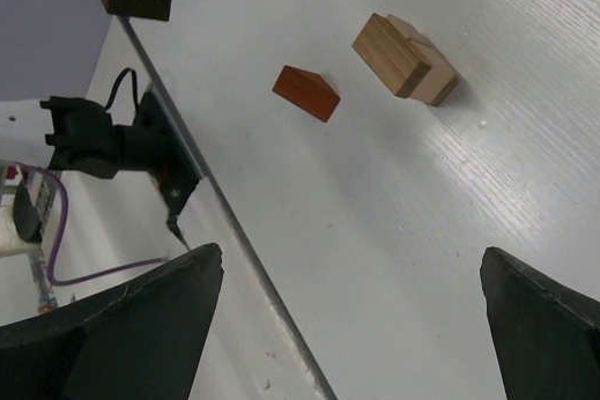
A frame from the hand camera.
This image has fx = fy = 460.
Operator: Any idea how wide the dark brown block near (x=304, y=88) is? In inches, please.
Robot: That'd be about 1.4 inches.
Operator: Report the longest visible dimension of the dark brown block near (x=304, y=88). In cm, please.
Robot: Looks like 5.7 centimeters.
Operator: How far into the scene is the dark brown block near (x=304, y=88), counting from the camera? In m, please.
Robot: 0.420 meters.
